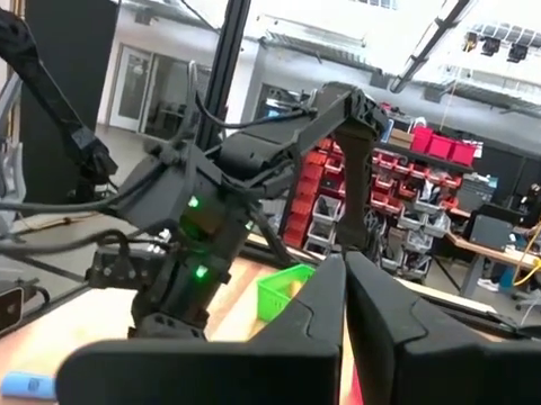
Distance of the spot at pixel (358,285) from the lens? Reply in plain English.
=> The range from the camera to the spot at pixel (358,285) is 0.08 m.
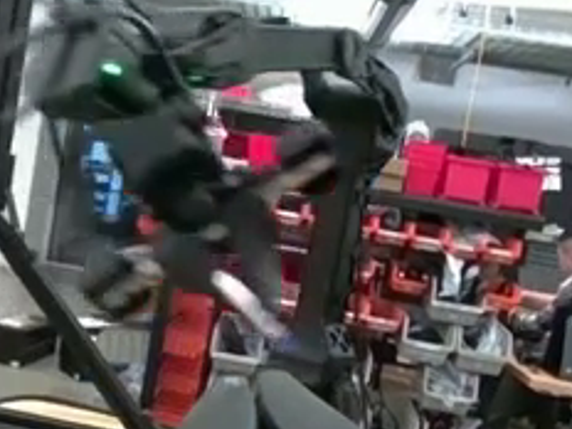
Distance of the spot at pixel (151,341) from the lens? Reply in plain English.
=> The range from the camera to the spot at pixel (151,341) is 2.68 m.
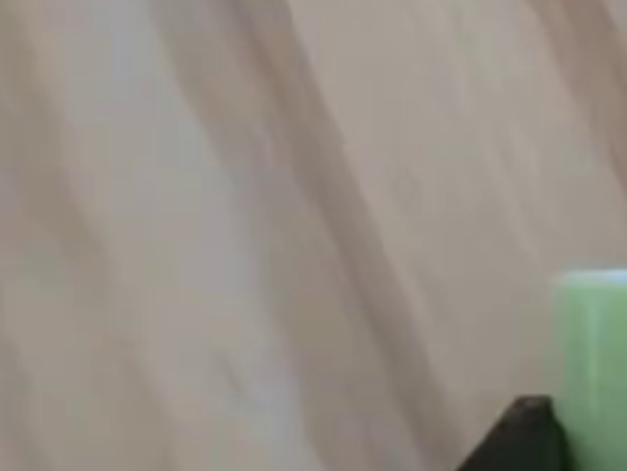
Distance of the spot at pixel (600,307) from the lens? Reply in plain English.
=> The range from the camera to the spot at pixel (600,307) is 0.09 m.
